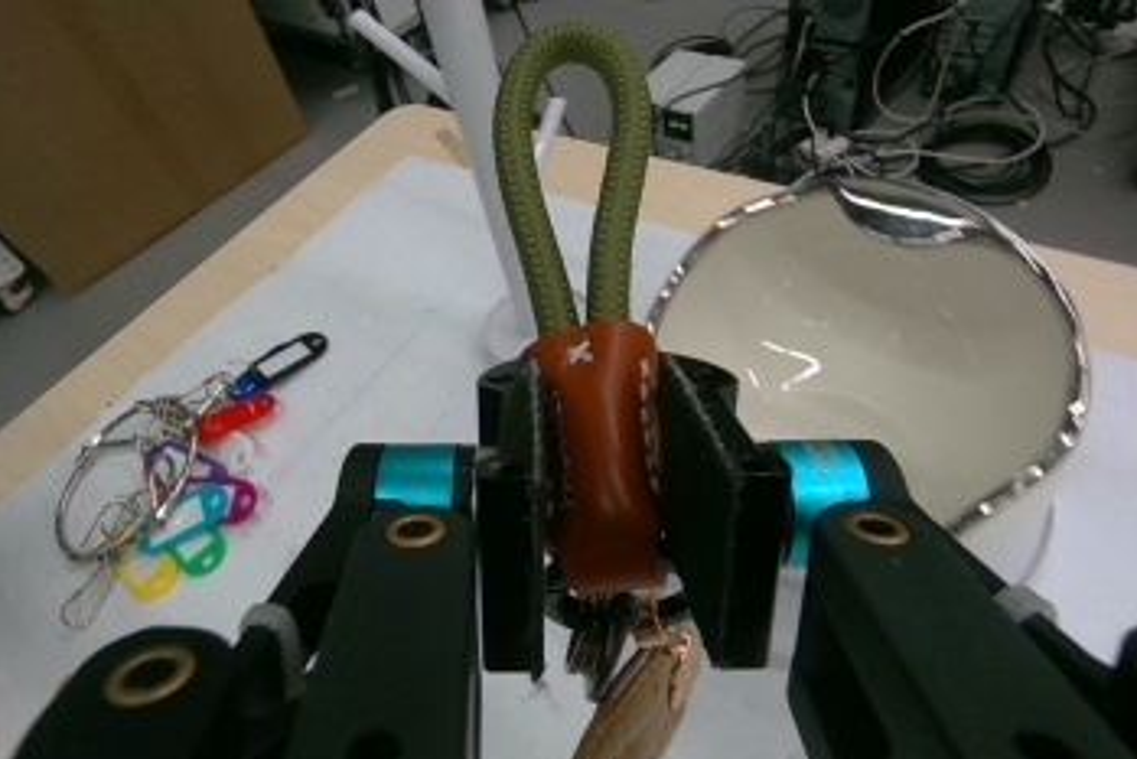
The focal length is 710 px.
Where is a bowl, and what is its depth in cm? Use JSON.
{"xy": [881, 356], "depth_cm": 26.8}
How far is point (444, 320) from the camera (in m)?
0.40
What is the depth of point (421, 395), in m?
0.37
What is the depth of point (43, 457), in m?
0.42
